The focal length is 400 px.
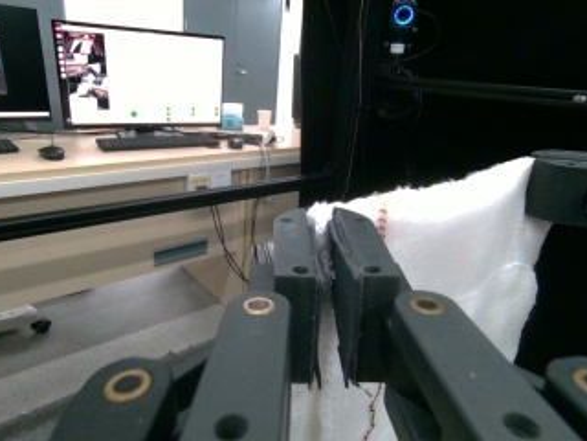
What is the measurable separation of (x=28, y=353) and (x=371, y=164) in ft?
4.662

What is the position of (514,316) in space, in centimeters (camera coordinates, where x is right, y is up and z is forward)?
(9.8, -4.3, 17.9)

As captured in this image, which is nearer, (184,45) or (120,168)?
(120,168)

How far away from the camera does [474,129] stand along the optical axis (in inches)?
46.10

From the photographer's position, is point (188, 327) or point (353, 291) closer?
point (353, 291)

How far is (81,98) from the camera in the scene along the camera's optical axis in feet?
4.541

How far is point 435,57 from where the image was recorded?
3.961 feet

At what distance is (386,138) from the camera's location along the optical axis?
1.379 meters

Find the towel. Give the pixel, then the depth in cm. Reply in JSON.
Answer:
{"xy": [448, 245], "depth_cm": 15.1}

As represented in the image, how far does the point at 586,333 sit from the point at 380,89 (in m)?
0.883

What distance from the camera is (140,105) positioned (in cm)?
150.4

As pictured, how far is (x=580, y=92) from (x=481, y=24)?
13.49 inches

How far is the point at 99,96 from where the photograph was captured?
4.638ft

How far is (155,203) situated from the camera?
96.2 cm

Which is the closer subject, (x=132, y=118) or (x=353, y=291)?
(x=353, y=291)

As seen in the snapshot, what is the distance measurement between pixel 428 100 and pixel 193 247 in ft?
3.138

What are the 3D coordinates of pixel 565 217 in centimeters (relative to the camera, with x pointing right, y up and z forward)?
(10.5, 0.1, 15.6)

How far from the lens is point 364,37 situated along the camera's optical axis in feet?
3.900
